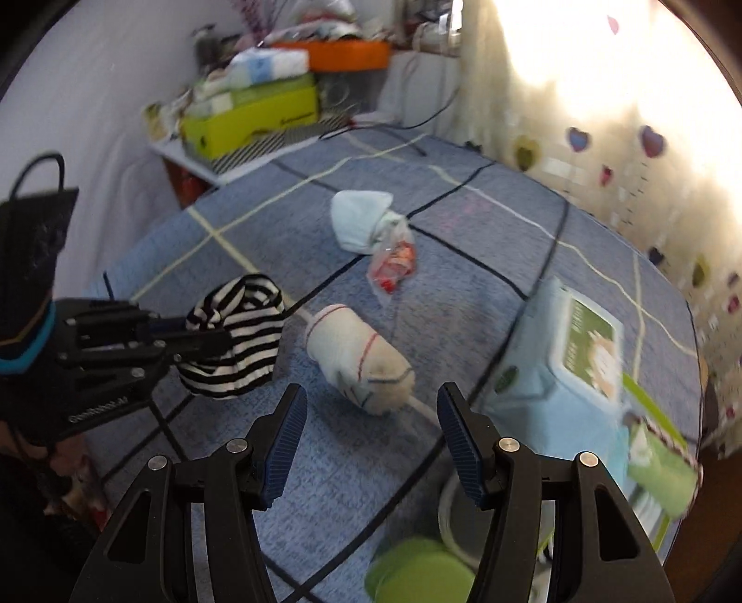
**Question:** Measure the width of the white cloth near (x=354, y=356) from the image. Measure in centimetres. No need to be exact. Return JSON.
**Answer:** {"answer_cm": 4}

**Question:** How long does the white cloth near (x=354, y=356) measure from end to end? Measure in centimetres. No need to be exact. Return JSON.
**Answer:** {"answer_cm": 8}

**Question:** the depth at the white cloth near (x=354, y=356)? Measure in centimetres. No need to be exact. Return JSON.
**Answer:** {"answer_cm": 18}

